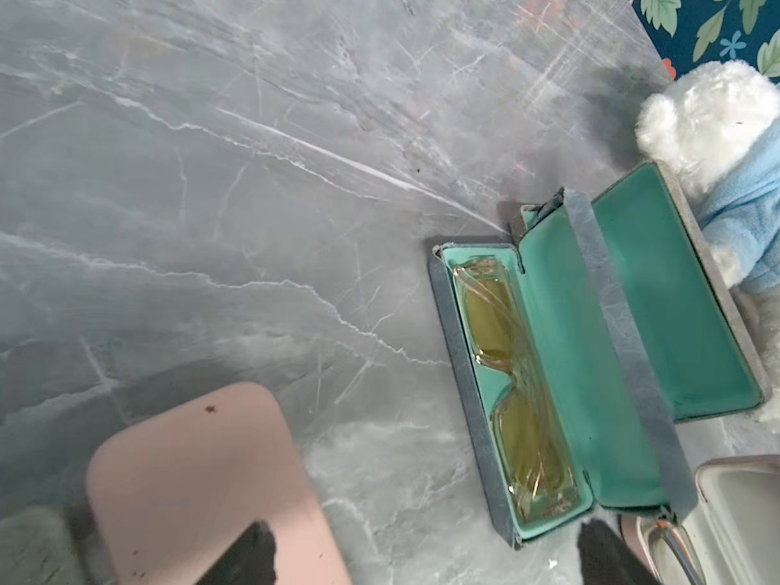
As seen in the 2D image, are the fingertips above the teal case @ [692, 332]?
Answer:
no
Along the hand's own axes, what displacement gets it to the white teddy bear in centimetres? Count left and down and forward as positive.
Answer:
-21.8, -4.8, +31.5
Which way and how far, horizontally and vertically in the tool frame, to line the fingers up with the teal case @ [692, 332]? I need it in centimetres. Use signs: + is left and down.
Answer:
-16.5, +5.9
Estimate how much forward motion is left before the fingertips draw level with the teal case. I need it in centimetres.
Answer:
17.8
